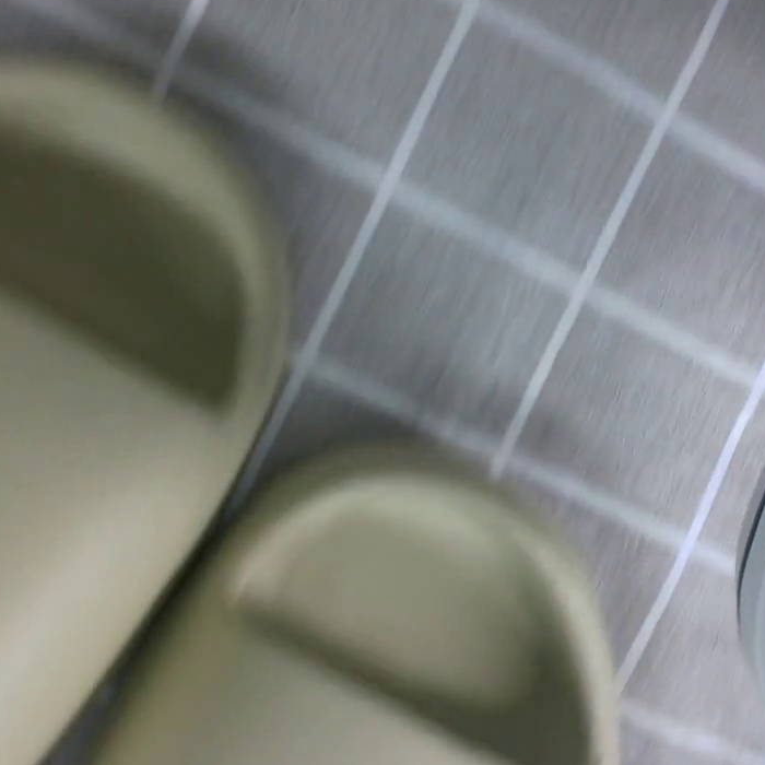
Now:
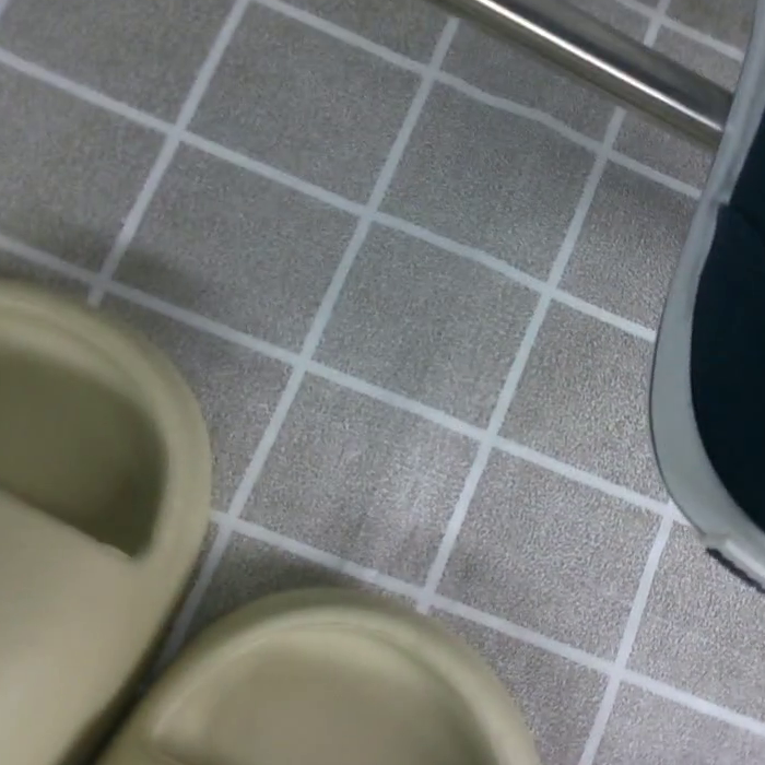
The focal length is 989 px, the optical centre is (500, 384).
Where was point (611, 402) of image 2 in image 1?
[721, 263]
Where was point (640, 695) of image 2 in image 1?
[705, 570]
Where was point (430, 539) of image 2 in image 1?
[510, 396]
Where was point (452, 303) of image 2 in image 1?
[561, 133]
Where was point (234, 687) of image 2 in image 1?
[312, 544]
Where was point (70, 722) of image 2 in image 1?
[151, 580]
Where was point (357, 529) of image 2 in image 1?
[438, 379]
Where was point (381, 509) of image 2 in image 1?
[464, 359]
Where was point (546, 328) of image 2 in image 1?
[662, 172]
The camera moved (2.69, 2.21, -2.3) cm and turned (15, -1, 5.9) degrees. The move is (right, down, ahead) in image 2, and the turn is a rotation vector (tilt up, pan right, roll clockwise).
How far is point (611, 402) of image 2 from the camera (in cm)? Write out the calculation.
Same point in image 1: (721, 263)
Lens distortion: small
With the camera's turn undone = (721, 263) rotated by (-15, 1, -5.9) degrees = (739, 500)
Shift in x = 739 - 611 = 128 px
Pixels from centre = 739 - 500 = 239 px
Depth = (focal length * move right - pixels from centre * move ahead) / shift = (989 * 2.69 - 239 * (-2.3)) / 128 = (2660.41 - (-549.7)) / 128 = 3210.11 / 128 = 25.1 cm
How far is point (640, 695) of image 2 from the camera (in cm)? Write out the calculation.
Same point in image 1: (705, 570)
Lens distortion: small
With the camera's turn undone = (705, 570) rotated by (-15, 1, -5.9) degrees = (776, 834)
Shift in y = 834 - 695 = 139 px
Pixels from centre = 834 - 384 = 450 px
Depth = (focal length * move down - pixels from centre * move ahead) / shift = (989 * 2.21 - 450 * (-2.3)) / 139 = (2185.69 - (-1035)) / 139 = 3220.69 / 139 = 23.2 cm
